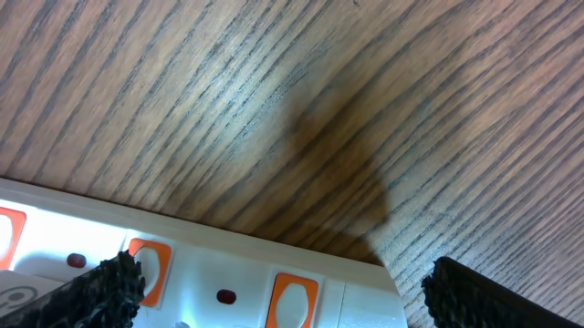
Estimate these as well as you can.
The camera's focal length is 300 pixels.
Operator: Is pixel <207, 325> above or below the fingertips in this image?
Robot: In the image, pixel <207, 325> is below the fingertips.
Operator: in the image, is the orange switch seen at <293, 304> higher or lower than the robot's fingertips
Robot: The orange switch seen at <293, 304> is lower in the image.
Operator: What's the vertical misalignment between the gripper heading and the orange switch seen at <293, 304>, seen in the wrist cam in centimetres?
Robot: 1.6 cm down.
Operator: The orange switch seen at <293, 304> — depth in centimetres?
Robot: Its depth is about 10.1 cm.
